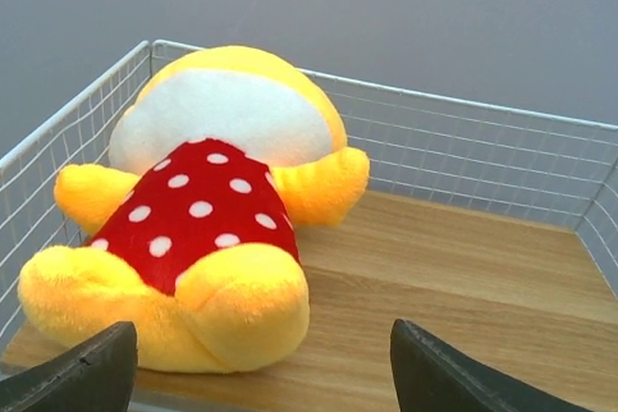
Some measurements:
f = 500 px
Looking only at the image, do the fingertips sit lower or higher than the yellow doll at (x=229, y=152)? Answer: lower
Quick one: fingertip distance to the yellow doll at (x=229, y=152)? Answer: 3.5 inches
